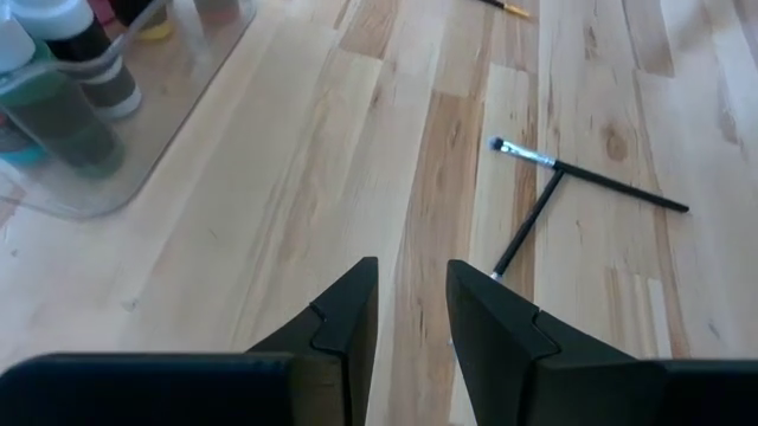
Question: I'm trying to aim at the white cap at pixel [19, 53] — tell me the sideways and up/down shift.
Answer: 168 millimetres to the left, 65 millimetres up

Question: How far must I push the gripper forward so the fingertips line up with the white cap at pixel [19, 53]?
Answer: roughly 83 millimetres

